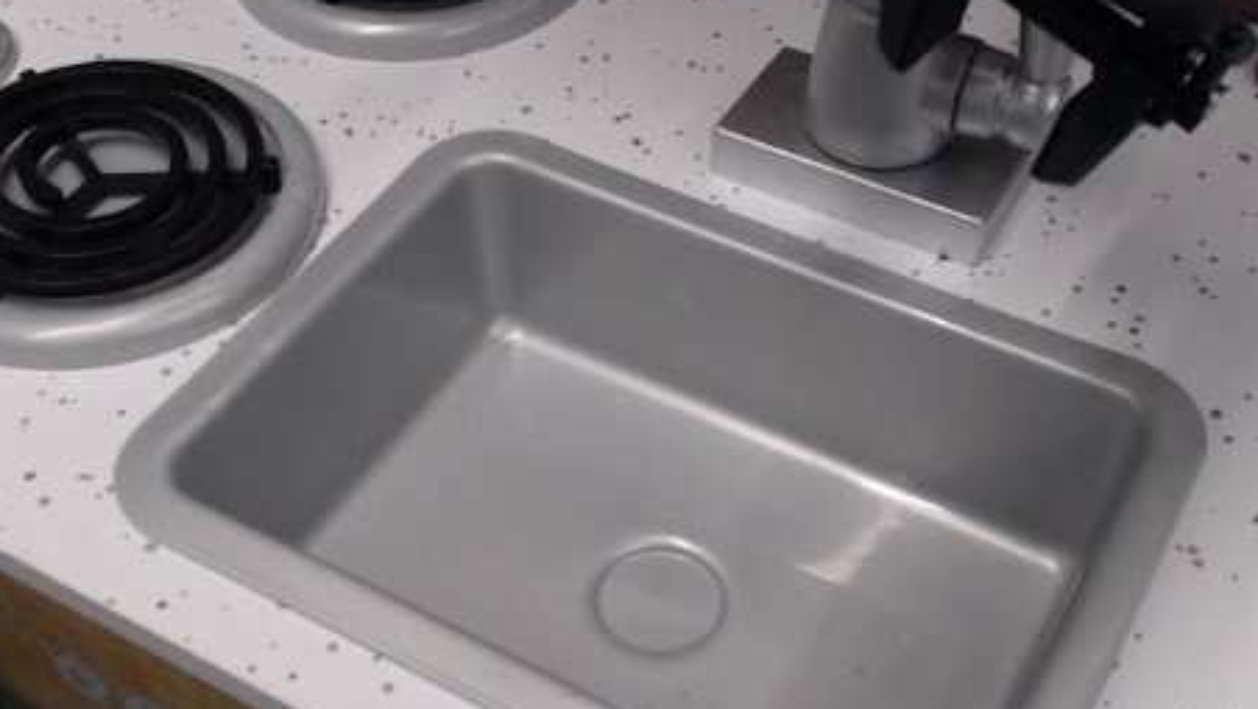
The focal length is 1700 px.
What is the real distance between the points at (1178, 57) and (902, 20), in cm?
7.5
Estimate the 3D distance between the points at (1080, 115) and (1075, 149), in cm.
1.2
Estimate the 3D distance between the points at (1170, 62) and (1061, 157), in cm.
4.2
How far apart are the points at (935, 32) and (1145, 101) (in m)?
0.07
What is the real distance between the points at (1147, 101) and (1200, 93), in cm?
1.4
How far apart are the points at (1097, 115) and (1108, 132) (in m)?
0.005
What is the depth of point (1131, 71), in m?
0.41
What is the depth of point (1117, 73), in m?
0.41
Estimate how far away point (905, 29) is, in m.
0.45
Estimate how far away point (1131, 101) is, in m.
0.41
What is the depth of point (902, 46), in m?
0.46
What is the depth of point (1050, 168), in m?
0.44
